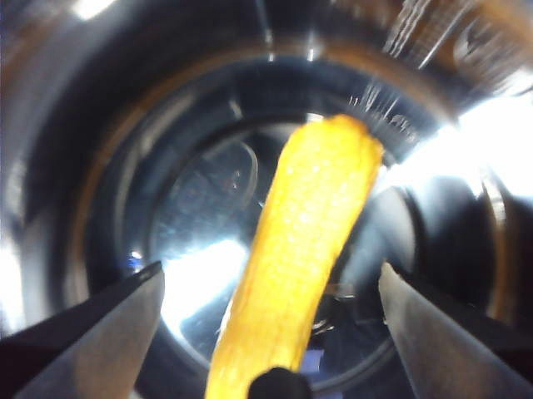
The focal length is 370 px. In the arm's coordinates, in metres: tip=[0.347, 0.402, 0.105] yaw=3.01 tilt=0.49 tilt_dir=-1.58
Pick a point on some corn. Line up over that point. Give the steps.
Corn: at (305, 249)
Going straight down, the gripper lands at: (272, 270)
Offset right in the picture ~ 0.012 m
Offset up in the picture ~ 0.008 m
Picture right, in the arm's axes = (cos(yaw), sin(yaw)) = (cos(3.01), sin(3.01)) = (-0.991, 0.131)
Picture up, in the arm's axes = (-sin(yaw), cos(yaw)) = (-0.131, -0.991)
Move = offset right * picture right + offset up * picture up = 0.012 * (-0.991, 0.131) + 0.008 * (-0.131, -0.991) = (-0.013, -0.006) m
Target = tip + move = (0.347, 0.402) + (-0.013, -0.006) = (0.334, 0.396) m
Length of the move = sqrt((-0.013)**2 + (-0.006)**2) = 0.014 m
Already lined up (within 0.02 m)? 0.014 < 0.02, so yes
